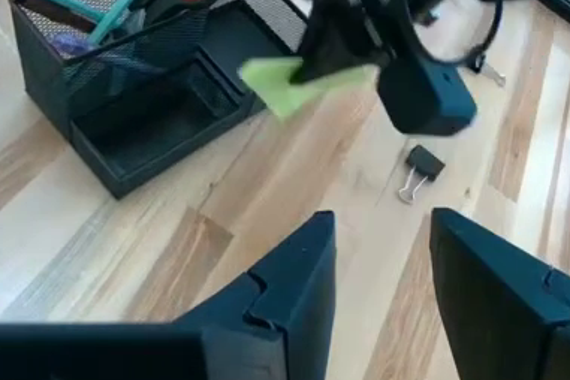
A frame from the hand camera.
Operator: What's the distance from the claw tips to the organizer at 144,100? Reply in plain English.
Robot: I estimate 30.1 cm.
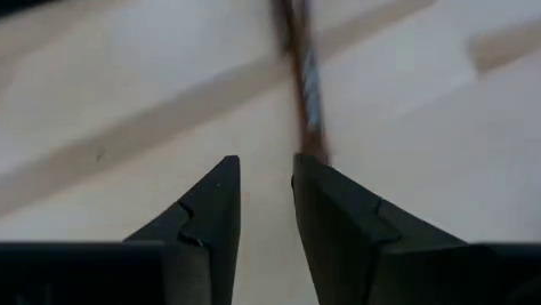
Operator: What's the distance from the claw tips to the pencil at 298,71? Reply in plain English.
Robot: I estimate 5.7 cm.
